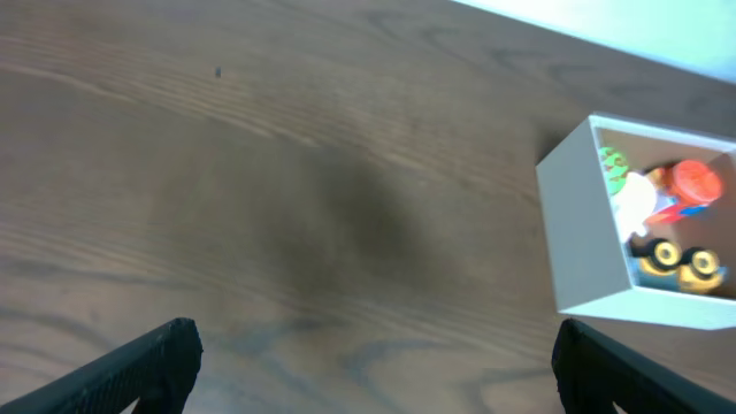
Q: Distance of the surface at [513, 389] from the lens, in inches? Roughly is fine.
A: 14 inches
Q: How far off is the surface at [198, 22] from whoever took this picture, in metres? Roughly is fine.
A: 0.48 metres
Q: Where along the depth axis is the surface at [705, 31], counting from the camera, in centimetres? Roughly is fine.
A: 56 centimetres
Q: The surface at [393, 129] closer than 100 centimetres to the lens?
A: yep
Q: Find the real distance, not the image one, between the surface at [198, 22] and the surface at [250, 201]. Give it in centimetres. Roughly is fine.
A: 27 centimetres
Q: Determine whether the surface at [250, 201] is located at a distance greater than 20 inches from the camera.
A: nope
